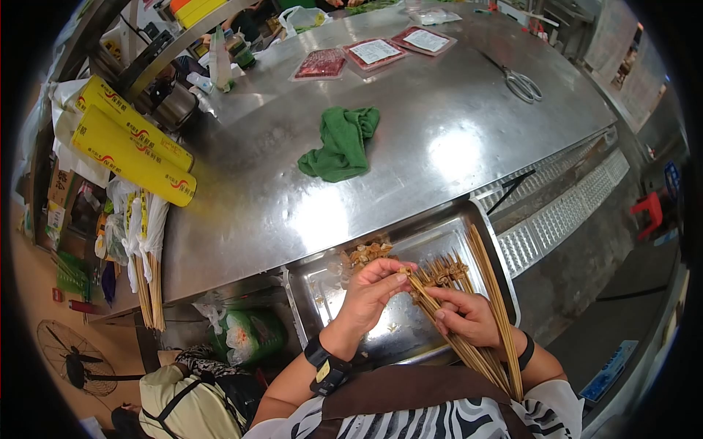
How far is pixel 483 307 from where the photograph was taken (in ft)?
0.763

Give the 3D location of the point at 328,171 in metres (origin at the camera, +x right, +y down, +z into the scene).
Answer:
(-0.043, -0.069, 0.376)

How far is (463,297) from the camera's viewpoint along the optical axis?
0.254m

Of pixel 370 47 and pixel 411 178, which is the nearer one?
pixel 411 178

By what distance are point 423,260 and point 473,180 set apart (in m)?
0.172

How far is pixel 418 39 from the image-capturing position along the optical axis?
1.561ft

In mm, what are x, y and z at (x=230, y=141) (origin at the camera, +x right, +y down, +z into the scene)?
(-315, -182, 494)

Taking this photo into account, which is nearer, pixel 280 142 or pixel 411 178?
pixel 411 178

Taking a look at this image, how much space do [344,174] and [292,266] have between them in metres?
0.199

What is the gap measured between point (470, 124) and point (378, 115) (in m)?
0.179

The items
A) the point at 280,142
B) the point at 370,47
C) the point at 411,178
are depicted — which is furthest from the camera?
the point at 370,47

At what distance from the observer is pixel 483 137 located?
0.351 meters

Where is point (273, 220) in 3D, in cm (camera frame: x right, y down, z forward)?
(-14.1, 1.4, 38.2)

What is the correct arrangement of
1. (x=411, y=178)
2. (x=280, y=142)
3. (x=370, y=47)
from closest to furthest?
(x=411, y=178), (x=280, y=142), (x=370, y=47)

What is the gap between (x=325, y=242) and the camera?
35.1 centimetres

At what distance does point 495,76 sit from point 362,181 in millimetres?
444

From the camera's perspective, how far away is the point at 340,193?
374 millimetres

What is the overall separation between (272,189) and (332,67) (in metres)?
0.355

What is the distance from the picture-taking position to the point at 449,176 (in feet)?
1.120

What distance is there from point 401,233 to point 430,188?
0.115m

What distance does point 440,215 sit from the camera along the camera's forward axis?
0.410 m

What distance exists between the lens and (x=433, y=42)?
1.533 feet
